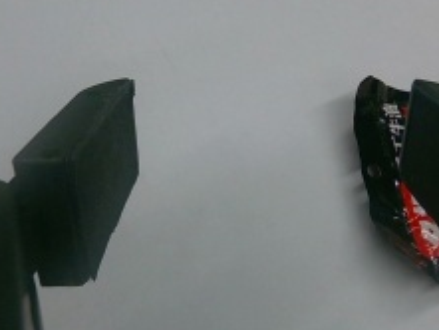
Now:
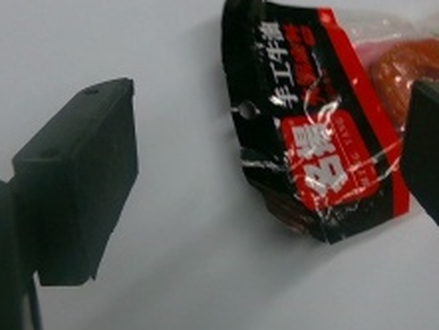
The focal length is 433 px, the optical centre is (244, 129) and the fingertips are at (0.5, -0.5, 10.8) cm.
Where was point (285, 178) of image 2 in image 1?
[404, 229]
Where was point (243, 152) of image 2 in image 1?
[370, 203]
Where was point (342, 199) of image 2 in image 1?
out of view
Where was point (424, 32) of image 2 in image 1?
out of view
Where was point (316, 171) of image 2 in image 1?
[430, 226]
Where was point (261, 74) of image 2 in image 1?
[384, 144]
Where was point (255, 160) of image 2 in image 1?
[380, 211]
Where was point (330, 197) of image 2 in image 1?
out of view
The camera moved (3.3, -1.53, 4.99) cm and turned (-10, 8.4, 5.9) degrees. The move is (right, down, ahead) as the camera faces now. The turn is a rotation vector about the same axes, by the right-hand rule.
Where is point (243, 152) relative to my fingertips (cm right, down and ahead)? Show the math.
Match in image 1: (370, 203)
Lens distortion: small
Corrected for the turn = (370, 203) rotated by (10, -8.4, -5.9) degrees = (305, 116)
Disparity in x = 305 - 243 = 62 px
Pixels from centre = 305 - 244 = 61 px
Depth = (focal length · move right - pixels from centre · move ahead) / disparity = (433 · 3.3 - 61 · 4.99) / 62 = (1428.9 - 304.39) / 62 = 1124.51 / 62 = 18.1 cm
Right of the camera = (x - centre x) · depth / focal length = (243 - 244) · 18.1 / 433 = 0.0 cm
Down from the camera = (y - centre y) · depth / focal length = (152 - 129) · 18.1 / 433 = 1.0 cm
From the fingertips = (right, down, depth) - fingertips = (0.0, 1.0, 18.1) - (0.5, -0.5, 10.8) = (-0.5, 1.5, 7.3) cm
Between the fingers? no
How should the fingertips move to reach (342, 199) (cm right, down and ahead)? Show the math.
Match in image 1: out of view, so can't triangulate
Estimated depth ≈ 16.6 cm
Right of the camera = (x - centre x) · depth / focal length = (342 - 244) · 16.6 / 433 = 3.8 cm
Down from the camera = (y - centre y) · depth / focal length = (199 - 129) · 16.6 / 433 = 2.7 cm
From the fingertips = (right, down, depth) - fingertips = (3.8, 2.7, 16.6) - (0.5, -0.5, 10.8) = (3.3, 3.2, 5.8) cm
Between the fingers? no
